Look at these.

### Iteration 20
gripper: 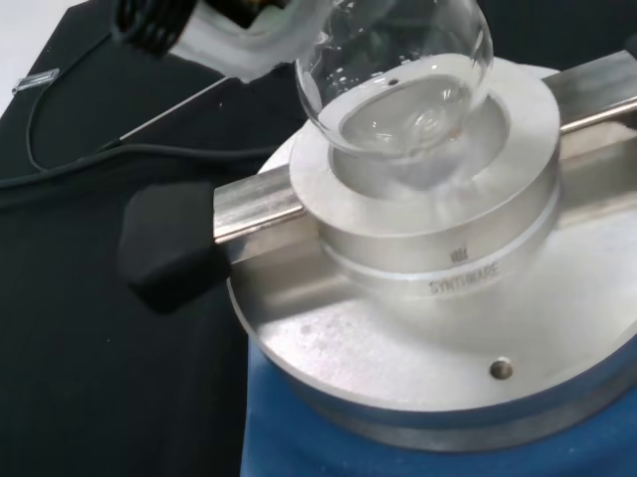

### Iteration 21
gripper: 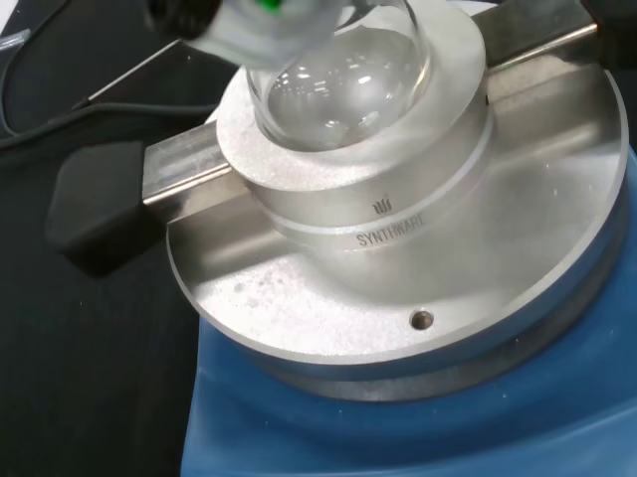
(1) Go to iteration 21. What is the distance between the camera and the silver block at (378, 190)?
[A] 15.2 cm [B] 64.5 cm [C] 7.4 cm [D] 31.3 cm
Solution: A
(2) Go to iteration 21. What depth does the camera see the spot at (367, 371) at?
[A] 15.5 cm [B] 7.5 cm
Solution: A
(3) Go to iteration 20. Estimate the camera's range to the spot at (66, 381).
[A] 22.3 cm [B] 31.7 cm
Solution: B
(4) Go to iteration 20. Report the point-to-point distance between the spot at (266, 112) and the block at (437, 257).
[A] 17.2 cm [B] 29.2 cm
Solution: B
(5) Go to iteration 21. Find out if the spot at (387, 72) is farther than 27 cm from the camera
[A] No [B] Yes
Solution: A
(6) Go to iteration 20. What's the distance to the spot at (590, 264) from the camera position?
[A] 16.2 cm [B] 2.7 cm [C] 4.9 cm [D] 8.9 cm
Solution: A
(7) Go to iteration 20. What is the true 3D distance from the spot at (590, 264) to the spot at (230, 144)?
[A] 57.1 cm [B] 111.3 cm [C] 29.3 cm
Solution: C
